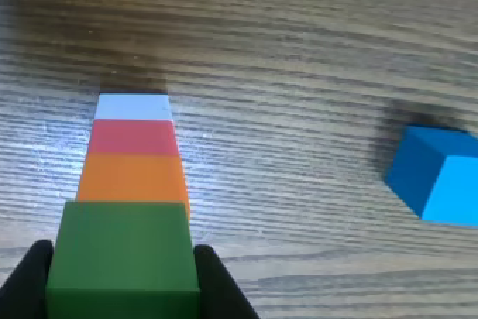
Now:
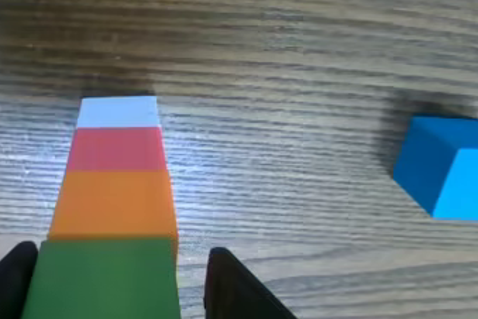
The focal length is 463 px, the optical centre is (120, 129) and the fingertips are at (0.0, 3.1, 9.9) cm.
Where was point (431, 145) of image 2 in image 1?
[422, 153]
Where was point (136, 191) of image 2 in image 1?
[151, 170]
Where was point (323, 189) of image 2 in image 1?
[321, 192]
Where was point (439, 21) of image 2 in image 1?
[433, 38]
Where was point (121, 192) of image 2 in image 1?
[140, 173]
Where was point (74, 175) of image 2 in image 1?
[94, 157]
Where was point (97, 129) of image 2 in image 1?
[115, 120]
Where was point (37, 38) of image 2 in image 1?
[61, 36]
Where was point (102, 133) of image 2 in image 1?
[119, 123]
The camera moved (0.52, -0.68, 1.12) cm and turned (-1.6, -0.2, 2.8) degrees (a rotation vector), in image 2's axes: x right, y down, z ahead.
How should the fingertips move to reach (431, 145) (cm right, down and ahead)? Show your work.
In image 1: (422, 153)
Lens distortion: small
With the camera's turn undone = (422, 153) rotated by (1.6, 0.2, -2.8) degrees = (425, 125)
Parallax in y = 125 - 145 = -20 px
Pixels from centre = 125 - 129 = -4 px
Depth = (focal length * move down - pixels from centre * move ahead) / parallax = (463 * (-0.68) - (-4) * 1.12) / (-20) = (-314.84 - (-4.48)) / (-20) = -310.36 / (-20) = 15.5 cm
Right of the camera = (x - centre x) * depth / focal length = (431 - 120) * 15.5 / 463 = 10.4 cm
Down from the camera = (y - centre y) * depth / focal length = (145 - 129) * 15.5 / 463 = 0.5 cm
Offset = (right, down, depth) - fingertips = (10.4, 0.5, 15.5) - (0.0, 3.1, 9.9) = (10.4, -2.6, 5.6) cm
Between the fingers? no
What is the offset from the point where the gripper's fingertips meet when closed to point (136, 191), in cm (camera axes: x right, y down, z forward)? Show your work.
In image 1: (151, 170)
Lens distortion: small
With the camera's turn undone = (151, 170) rotated by (1.6, 0.2, -2.8) degrees = (154, 155)
Parallax in y = 155 - 191 = -36 px
Pixels from centre = 155 - 129 = 26 px
Depth = (focal length * move down - pixels from centre * move ahead) / parallax = (463 * (-0.68) - 26 * 1.12) / (-36) = (-314.84 - 29.12) / (-36) = -343.96 / (-36) = 9.6 cm
Right of the camera = (x - centre x) * depth / focal length = (136 - 120) * 9.6 / 463 = 0.3 cm
Down from the camera = (y - centre y) * depth / focal length = (191 - 129) * 9.6 / 463 = 1.3 cm
Offset = (right, down, depth) - fingertips = (0.3, 1.3, 9.6) - (0.0, 3.1, 9.9) = (0.3, -1.8, -0.3) cm
Between the fingers? maybe
